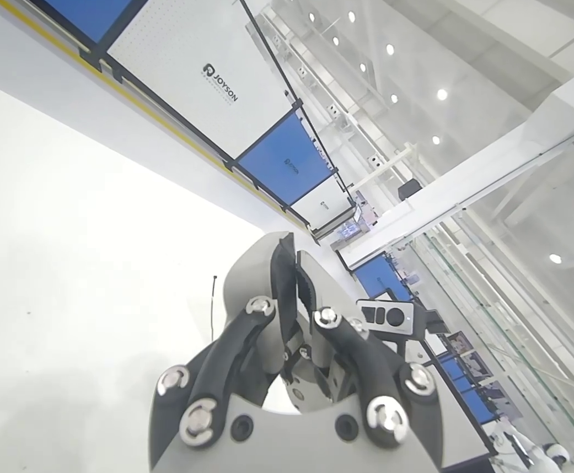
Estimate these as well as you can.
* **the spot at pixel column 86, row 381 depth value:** 21.7 cm
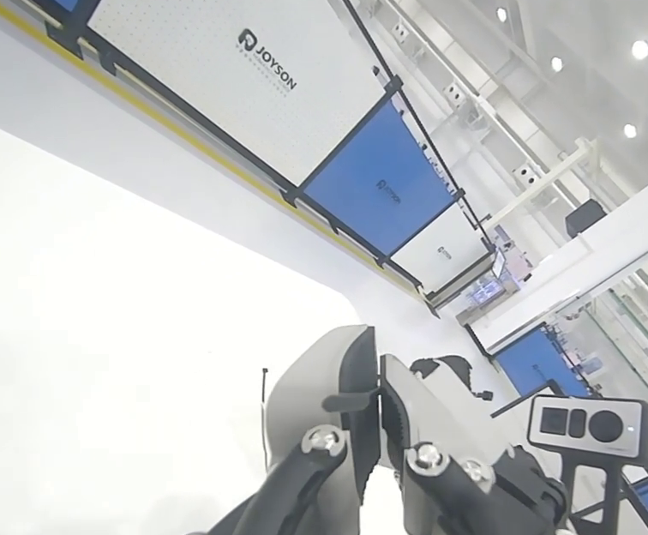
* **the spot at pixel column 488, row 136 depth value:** 563.0 cm
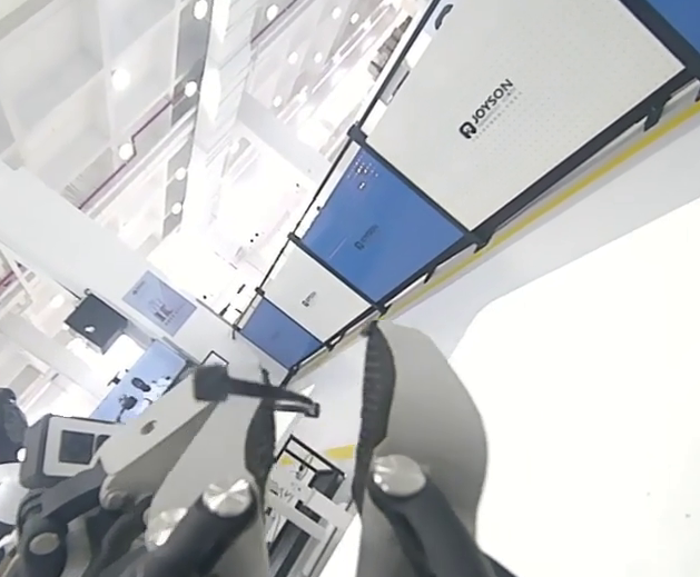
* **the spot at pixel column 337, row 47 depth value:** 793.4 cm
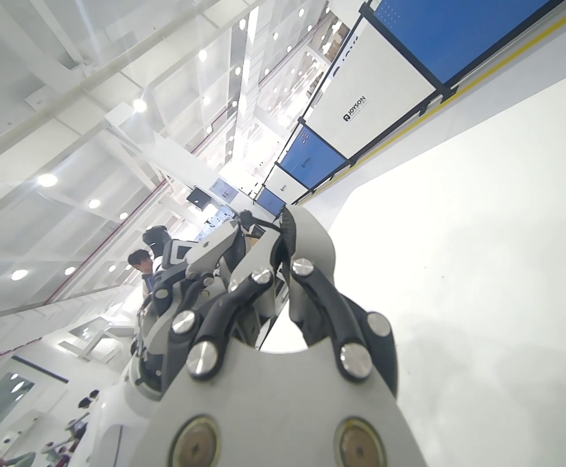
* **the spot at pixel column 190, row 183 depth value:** 524.5 cm
